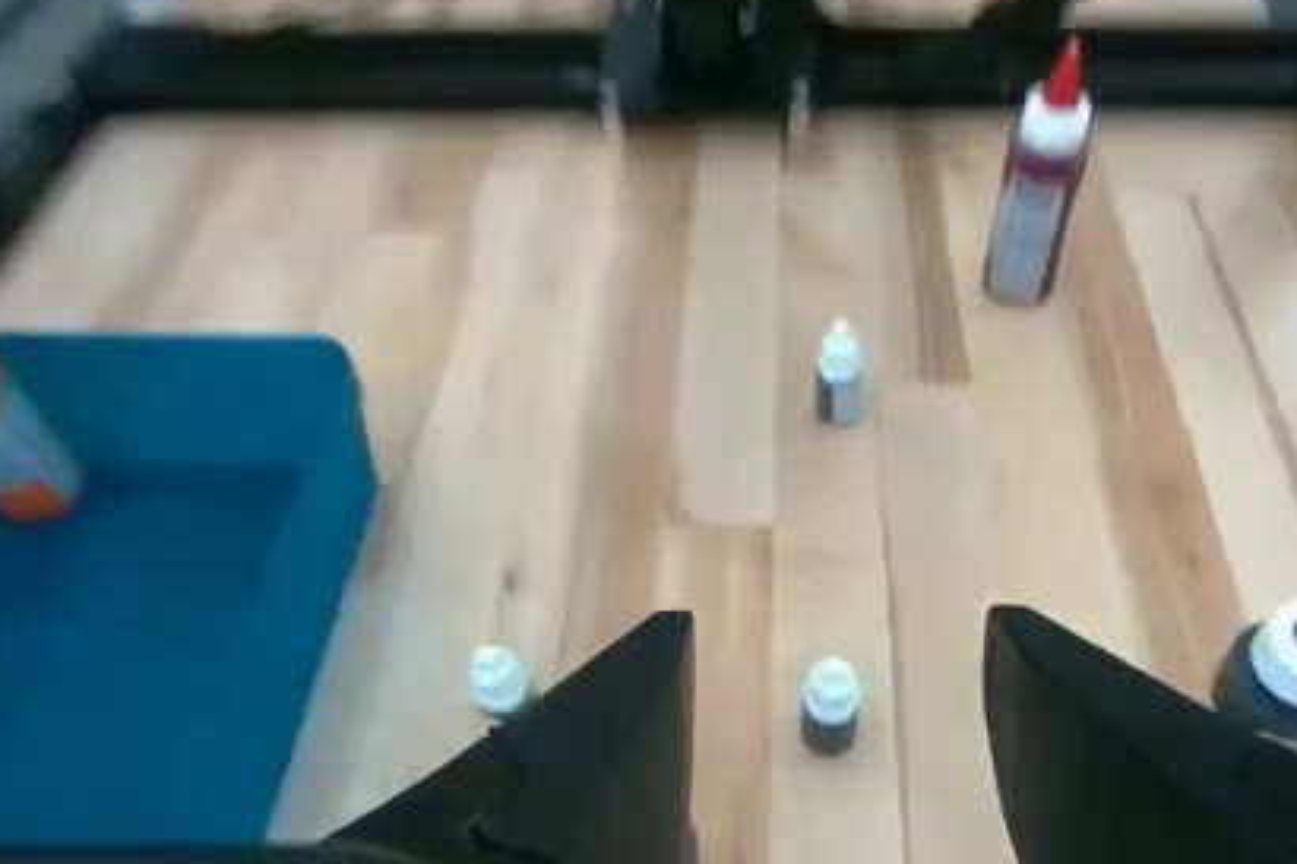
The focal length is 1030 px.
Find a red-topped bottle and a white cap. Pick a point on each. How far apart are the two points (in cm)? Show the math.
Red-topped bottle: at (1051, 128), depth ≈ 43.3 cm
White cap: at (833, 678), depth ≈ 32.8 cm
Difference in the image plane ≈ 23.6 cm
Depth difference = 43.3 - 32.8 = 10.5 cm
Straight-line distance = √(difference in the image plane² + depth difference²) = √(23.6² + 10.5²) = 25.8 cm
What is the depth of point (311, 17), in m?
0.67
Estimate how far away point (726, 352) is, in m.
0.48
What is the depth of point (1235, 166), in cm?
56.8
